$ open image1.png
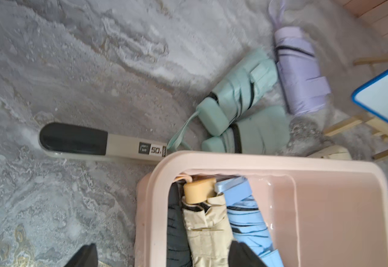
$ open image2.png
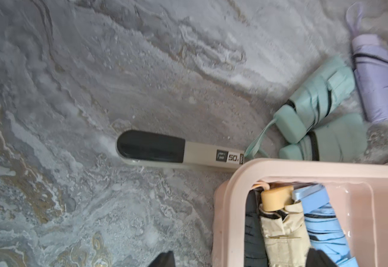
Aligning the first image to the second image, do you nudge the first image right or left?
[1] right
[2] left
[1]
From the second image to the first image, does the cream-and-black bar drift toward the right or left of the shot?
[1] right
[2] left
[2]
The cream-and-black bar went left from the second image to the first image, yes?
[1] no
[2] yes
[2]
